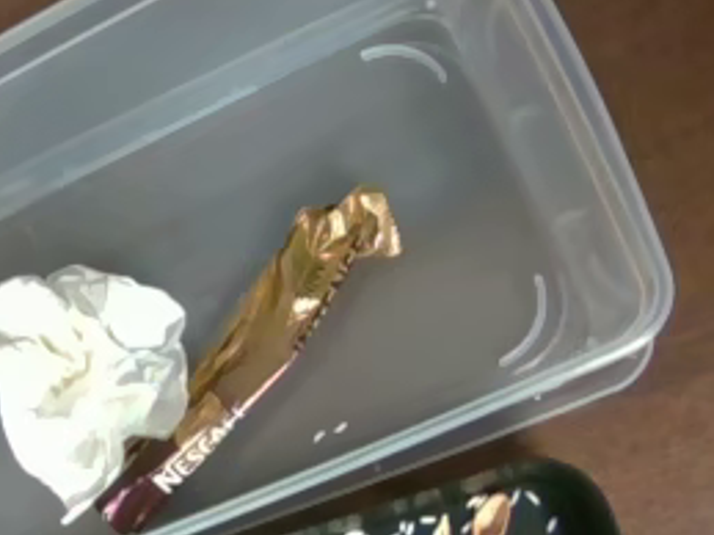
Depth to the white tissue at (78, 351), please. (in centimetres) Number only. 35
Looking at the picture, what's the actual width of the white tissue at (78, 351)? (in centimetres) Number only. 8
